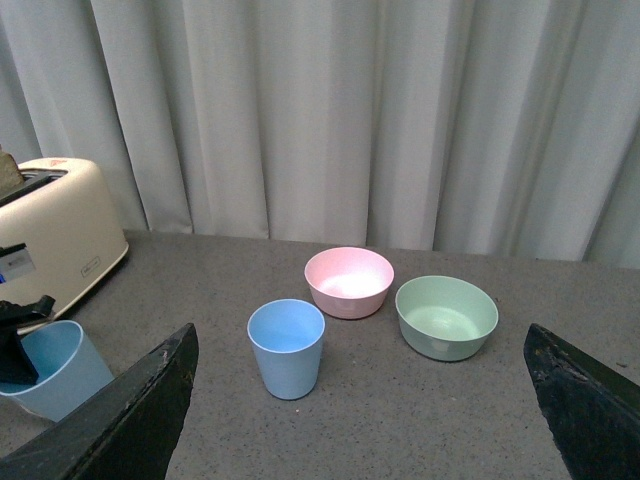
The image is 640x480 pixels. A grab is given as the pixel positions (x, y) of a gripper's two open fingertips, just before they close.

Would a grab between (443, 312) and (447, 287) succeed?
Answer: Yes

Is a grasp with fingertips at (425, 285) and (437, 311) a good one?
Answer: Yes

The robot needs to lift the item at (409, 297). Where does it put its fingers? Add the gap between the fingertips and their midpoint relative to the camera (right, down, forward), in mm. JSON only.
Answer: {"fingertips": [[461, 330], [513, 338]], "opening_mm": 59, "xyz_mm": [195, 105, 466]}

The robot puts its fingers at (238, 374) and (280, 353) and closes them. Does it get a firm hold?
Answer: Yes

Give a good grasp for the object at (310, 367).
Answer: [[244, 368], [331, 366]]

